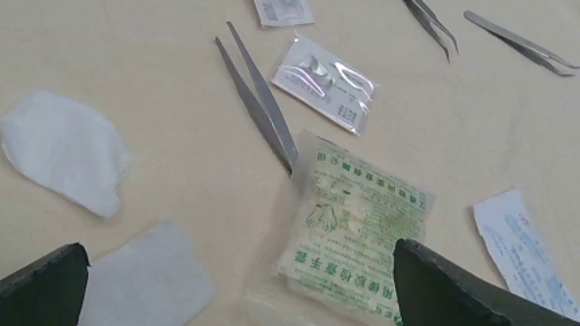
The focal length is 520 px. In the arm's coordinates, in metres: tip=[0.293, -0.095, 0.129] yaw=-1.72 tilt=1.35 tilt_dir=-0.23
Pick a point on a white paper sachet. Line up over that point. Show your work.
White paper sachet: pixel (146, 290)
Spot straight below the gripper: (166, 324)
Offset right in the picture ≈ -0.010 m
Offset up in the picture ≈ 0.015 m
Picture right, in the arm's axes = (cos(yaw), sin(yaw)) = (cos(-1.72), sin(-1.72)) = (-0.149, -0.989)
Picture up, in the arm's axes = (-sin(yaw), cos(yaw)) = (0.989, -0.149)
Move = offset right · picture right + offset up · picture up = -0.010 · (-0.149, -0.989) + 0.015 · (0.989, -0.149) = (0.016, 0.008) m
New position = tip + move = (0.293, -0.095) + (0.016, 0.008) = (0.309, -0.087) m
Distance to move = √(0.016² + 0.008²) = 0.018 m
Lined up to begin with (within 0.02 m)? 0.018 < 0.02, so yes
